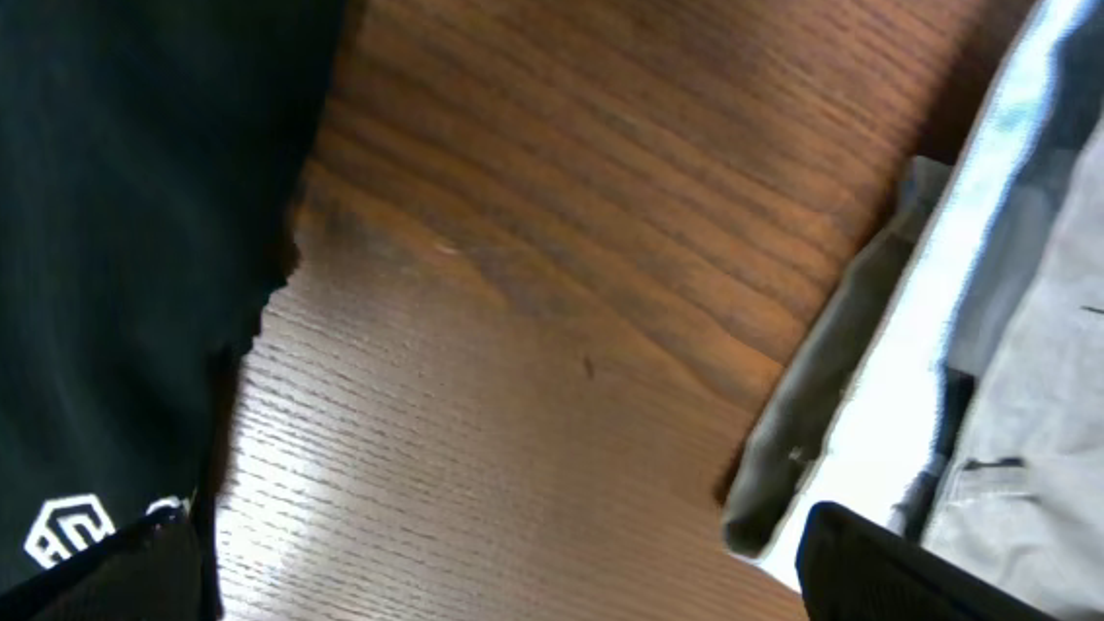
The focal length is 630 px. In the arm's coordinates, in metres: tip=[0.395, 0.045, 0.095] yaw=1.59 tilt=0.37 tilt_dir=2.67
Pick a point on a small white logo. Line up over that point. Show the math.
Small white logo: pixel (73, 526)
Spot straight below the gripper: (421, 378)
Gap right in the image: about -0.095 m
Gap up in the image: about -0.033 m
Image right, in the arm's axes = (cos(yaw), sin(yaw)) = (cos(1.59), sin(1.59)) = (-0.019, 1.000)
Image up, in the arm's axes = (-sin(yaw), cos(yaw)) = (-1.000, -0.019)
Move = gap right * image right + gap up * image up = -0.095 * (-0.019, 1.000) + (-0.033) * (-1.000, -0.019) = (0.035, -0.094) m
Target = tip + move = (0.395, 0.045) + (0.035, -0.094) = (0.430, -0.049) m
Length of the move = sqrt(0.035^2 + (-0.094)^2) = 0.100 m
Lined up before the move (within 0.02 m)? 0.100 >= 0.02, so no
